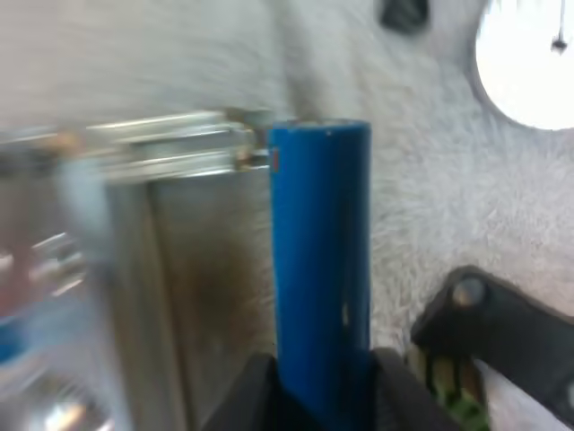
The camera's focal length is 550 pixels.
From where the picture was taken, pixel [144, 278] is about 8 in away.
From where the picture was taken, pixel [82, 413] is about 8 in away.
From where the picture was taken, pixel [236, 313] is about 9 in away.
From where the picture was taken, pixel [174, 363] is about 9 in away.
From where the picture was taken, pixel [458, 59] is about 8 in away.
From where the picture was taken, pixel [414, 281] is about 9 in away.
